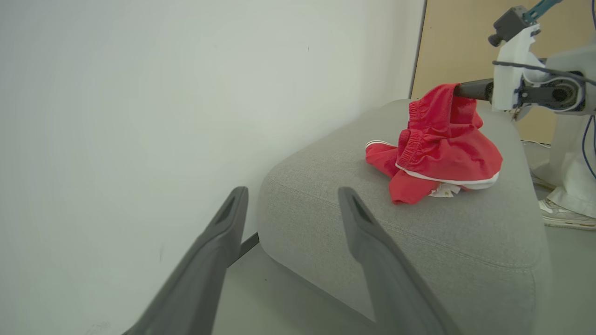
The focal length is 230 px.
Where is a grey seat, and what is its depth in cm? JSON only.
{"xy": [470, 237], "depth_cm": 31.7}
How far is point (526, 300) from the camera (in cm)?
27.8
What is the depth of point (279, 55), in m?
0.61
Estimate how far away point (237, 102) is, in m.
0.55
